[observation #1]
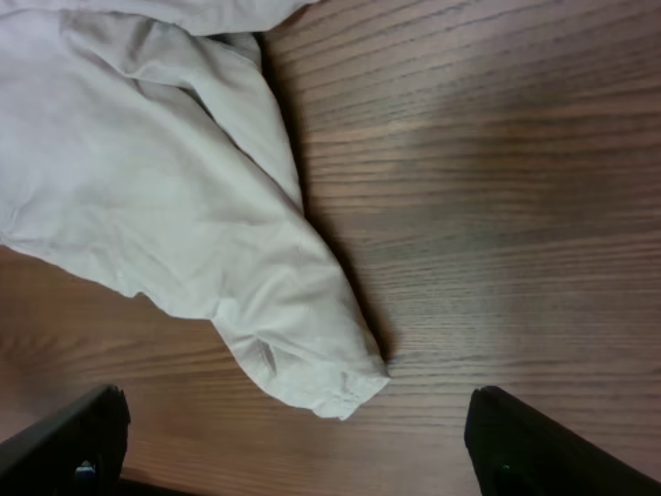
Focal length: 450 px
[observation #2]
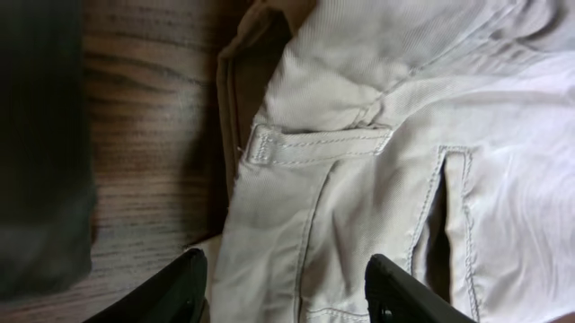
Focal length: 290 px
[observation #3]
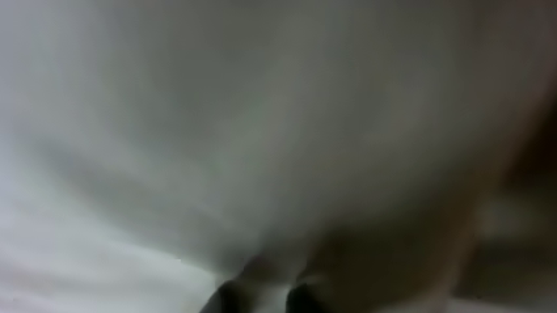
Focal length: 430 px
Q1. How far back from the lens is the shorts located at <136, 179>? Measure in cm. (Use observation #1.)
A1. Looks like 31.3 cm.

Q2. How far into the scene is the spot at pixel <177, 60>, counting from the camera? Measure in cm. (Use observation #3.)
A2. Somewhere near 9.3 cm.

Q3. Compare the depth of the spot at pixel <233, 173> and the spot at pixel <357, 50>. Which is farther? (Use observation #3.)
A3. The spot at pixel <233, 173> lies farther out.

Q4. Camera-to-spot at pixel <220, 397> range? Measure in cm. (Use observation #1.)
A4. Roughly 41.5 cm.

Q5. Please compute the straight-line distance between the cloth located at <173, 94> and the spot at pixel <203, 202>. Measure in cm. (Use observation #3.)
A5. About 2.9 cm.

